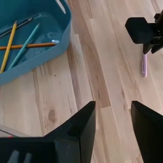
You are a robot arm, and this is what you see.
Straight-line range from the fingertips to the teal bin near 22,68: 296 mm.
